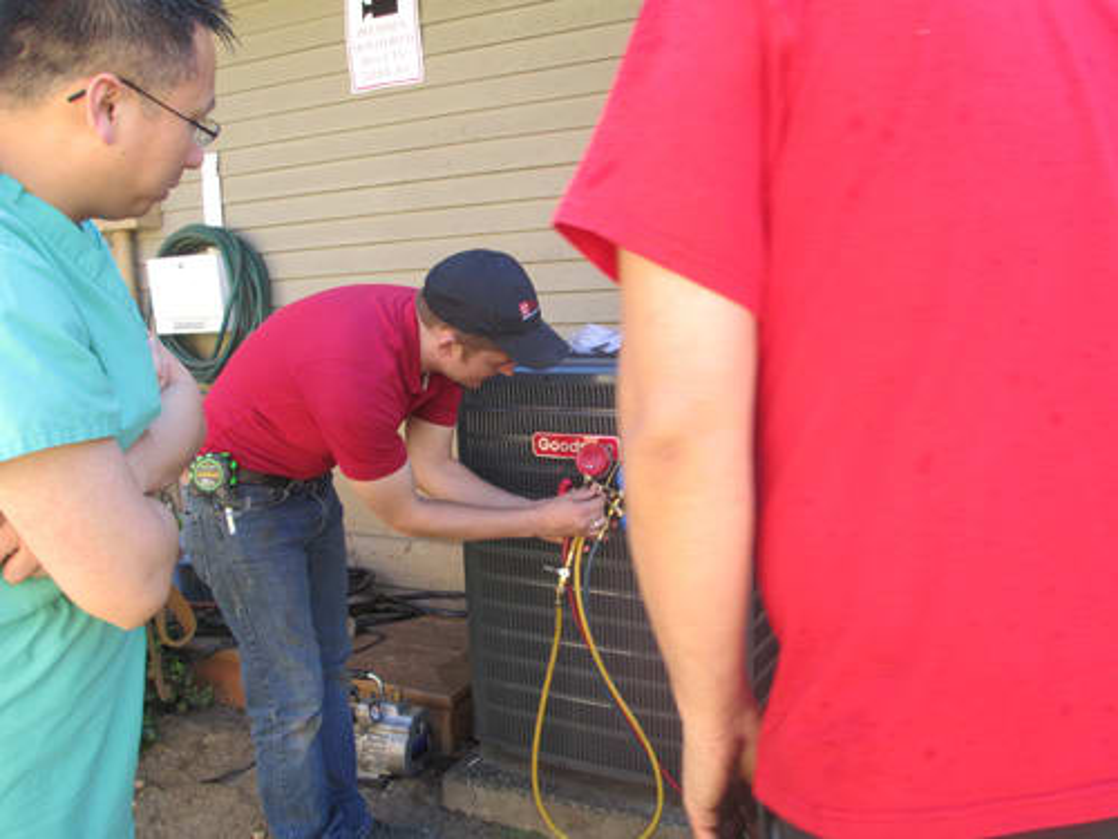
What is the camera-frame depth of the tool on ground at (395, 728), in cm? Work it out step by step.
Edge pixels: (373, 671), (373, 783)
Actual size parallel to the image plane ≈ 39.4 cm
Size in the image = 783 - 671 = 112 px
Focal length ≈ 860 px
Depth = focal length * actual size / size in the image = 860 * 39.4 / 112 = 302.5 cm
